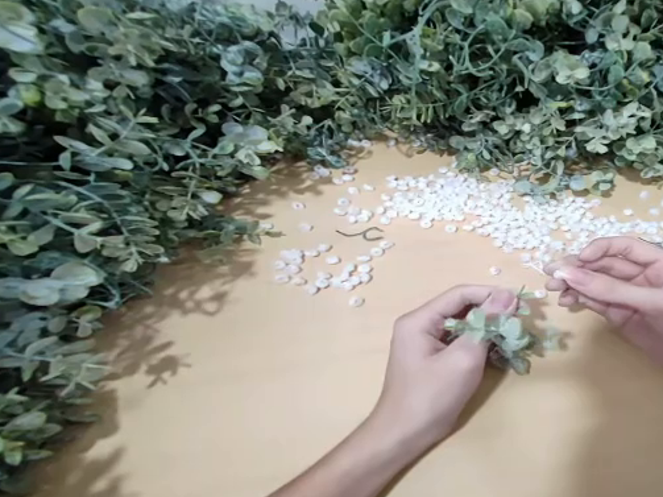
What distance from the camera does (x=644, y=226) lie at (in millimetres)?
301

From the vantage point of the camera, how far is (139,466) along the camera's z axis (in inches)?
12.11

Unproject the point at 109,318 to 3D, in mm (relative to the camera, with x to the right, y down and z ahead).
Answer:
(-144, 66, 393)

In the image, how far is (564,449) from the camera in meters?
0.224

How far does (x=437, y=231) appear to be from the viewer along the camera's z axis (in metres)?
0.357

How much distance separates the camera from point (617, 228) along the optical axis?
1.009 feet

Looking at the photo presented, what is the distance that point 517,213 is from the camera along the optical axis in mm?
343

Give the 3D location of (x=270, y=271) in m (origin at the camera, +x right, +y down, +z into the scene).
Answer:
(-0.041, 0.023, 0.376)

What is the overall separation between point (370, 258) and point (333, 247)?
3.3cm

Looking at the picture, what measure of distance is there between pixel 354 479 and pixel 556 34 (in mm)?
424

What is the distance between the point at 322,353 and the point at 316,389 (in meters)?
0.030

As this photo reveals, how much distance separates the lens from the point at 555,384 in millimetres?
247

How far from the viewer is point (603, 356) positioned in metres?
0.248

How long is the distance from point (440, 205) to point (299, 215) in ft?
0.390

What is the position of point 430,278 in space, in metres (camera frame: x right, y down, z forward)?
(0.072, 0.030, 0.329)

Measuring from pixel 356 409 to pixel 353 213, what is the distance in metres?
0.206

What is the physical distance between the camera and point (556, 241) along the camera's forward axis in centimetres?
31.5
